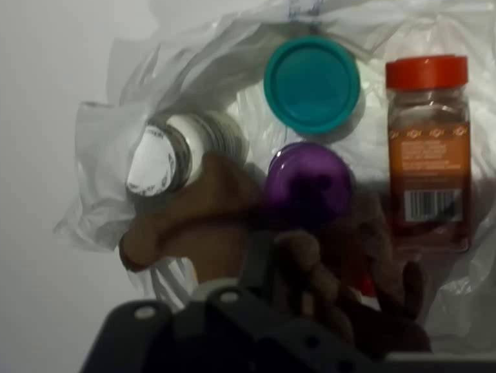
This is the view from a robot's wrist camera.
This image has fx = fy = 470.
From the image, estimate how long the orange-label jar at pixel column 431, row 163 really is.
A: 4.1 inches
B: 6.9 inches

A

Tell me the width of the orange-label jar at pixel column 431, row 163 in the real world.
A: 1.7 inches
B: 6.2 inches
C: 0.9 inches
D: 3.2 inches

A

How distant is the purple cup at pixel column 309, row 180 from the orange-label jar at pixel column 431, row 163?
A: 2.6 inches
B: 1.1 inches
C: 1.7 inches

A

From the camera, how far is the orange-label jar at pixel column 431, row 163?
A: 17.6 inches
B: 31.7 inches
C: 9.8 inches
D: 5.4 inches

C

In this picture, how far from the camera is the purple cup at pixel column 309, row 180?
A: 10.2 inches
B: 2.0 inches
C: 3.5 inches
D: 6.0 inches

A

